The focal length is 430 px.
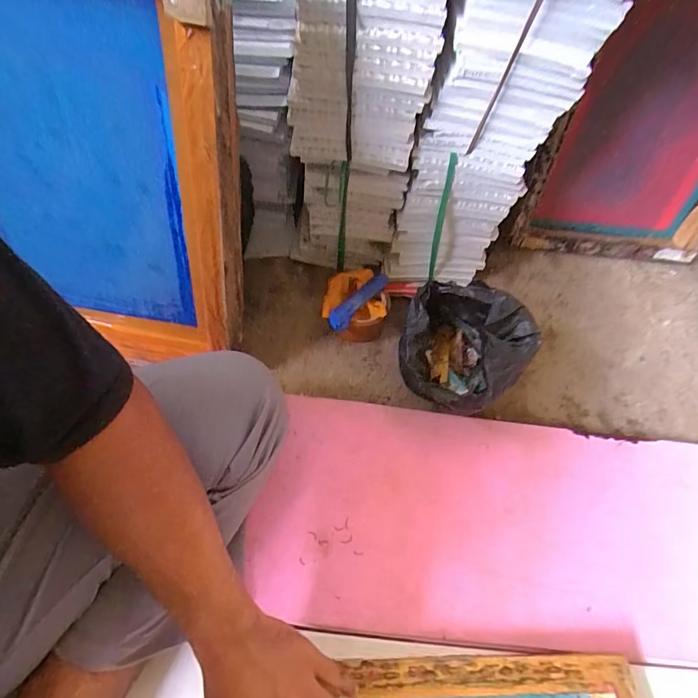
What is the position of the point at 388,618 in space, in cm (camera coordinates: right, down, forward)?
(4.5, 30.7, 48.8)

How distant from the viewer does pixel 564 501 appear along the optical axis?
1.864ft

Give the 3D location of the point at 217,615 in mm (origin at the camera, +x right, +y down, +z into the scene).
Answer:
(-110, 223, 359)

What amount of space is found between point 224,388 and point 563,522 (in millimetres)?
461

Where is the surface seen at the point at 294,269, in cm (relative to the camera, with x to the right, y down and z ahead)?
(-9.5, -13.9, 75.2)

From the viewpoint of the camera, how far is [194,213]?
1.535ft

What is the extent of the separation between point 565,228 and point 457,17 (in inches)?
18.10

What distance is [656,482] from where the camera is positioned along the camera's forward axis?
58.1cm

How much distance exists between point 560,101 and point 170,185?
0.446 m

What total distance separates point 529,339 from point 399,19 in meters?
0.372

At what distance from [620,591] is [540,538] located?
0.102 m

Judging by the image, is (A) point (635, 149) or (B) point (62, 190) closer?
(B) point (62, 190)

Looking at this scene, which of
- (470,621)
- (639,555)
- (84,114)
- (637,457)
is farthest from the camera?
(637,457)

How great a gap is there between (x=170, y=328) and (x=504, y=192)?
50.6 centimetres

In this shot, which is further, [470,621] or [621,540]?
[621,540]

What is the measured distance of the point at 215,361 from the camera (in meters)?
0.470

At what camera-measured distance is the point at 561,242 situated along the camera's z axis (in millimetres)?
779

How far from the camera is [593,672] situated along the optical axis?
44.1 centimetres

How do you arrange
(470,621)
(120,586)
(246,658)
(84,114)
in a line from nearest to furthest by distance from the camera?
(246,658), (120,586), (84,114), (470,621)

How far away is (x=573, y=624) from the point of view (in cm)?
49.1

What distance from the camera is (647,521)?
56.2 centimetres

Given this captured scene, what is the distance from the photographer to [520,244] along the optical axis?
785 mm

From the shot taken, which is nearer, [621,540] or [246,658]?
[246,658]
